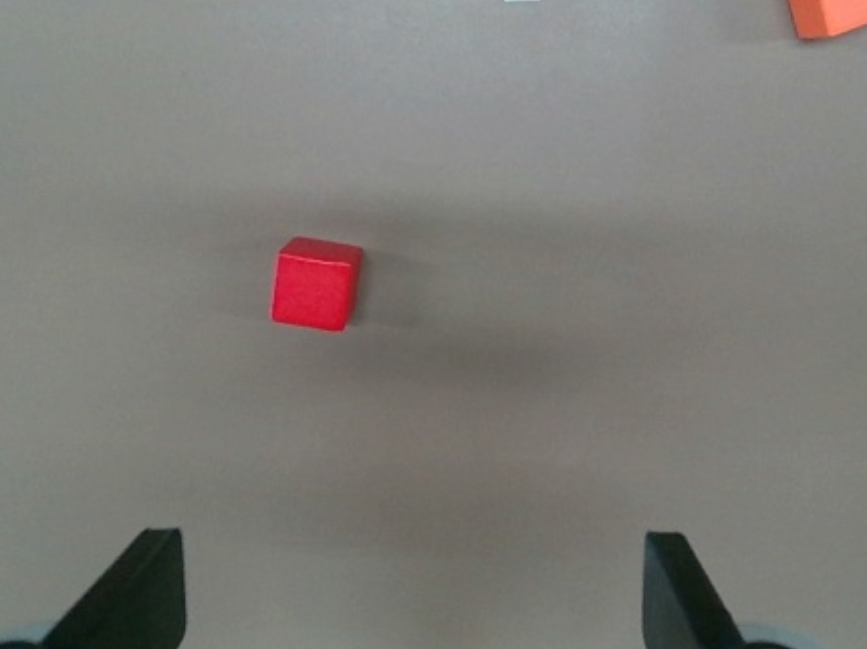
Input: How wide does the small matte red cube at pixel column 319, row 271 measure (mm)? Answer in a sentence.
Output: In reality, the small matte red cube at pixel column 319, row 271 is 54 millimeters wide.
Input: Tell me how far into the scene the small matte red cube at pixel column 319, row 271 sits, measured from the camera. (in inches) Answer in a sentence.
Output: Relative to the camera, the small matte red cube at pixel column 319, row 271 sits at a depth of 20.0 inches.
